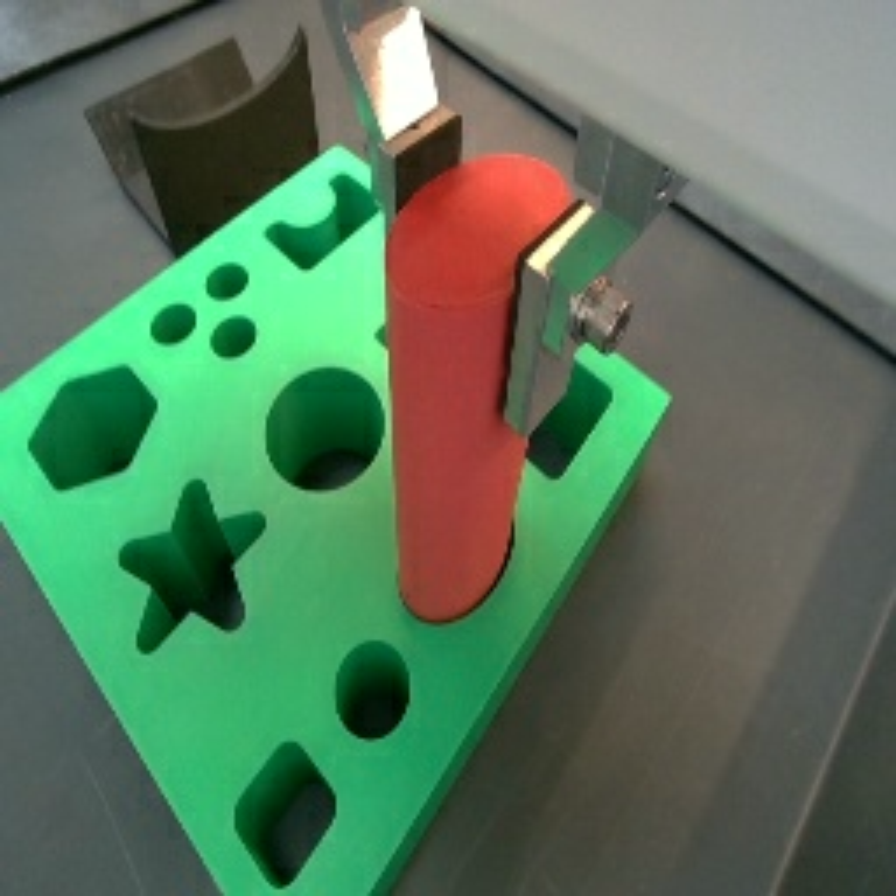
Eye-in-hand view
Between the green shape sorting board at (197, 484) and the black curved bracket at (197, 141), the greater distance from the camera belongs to the black curved bracket.
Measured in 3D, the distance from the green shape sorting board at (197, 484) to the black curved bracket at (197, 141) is 18.8 cm.
